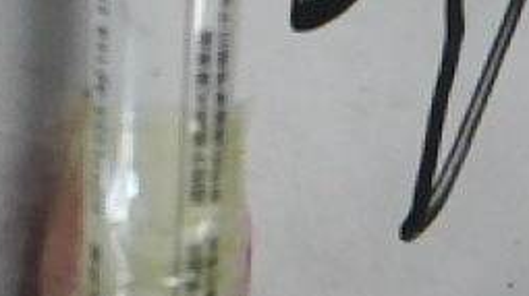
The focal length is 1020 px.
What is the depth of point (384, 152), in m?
0.158
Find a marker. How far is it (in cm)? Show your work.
Pixel: (164, 265)
Opposite edges: (81, 256), (245, 264)
Apparent size = sqrt((245 - 81)^2 + (264 - 256)^2) = 164 px
Physical size ≈ 1.8 cm
Depth = focal length * physical size / apparent size = 1020 * 1.8 / 164 = 11.2 cm
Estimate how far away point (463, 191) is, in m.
0.171
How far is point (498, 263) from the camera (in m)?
0.181
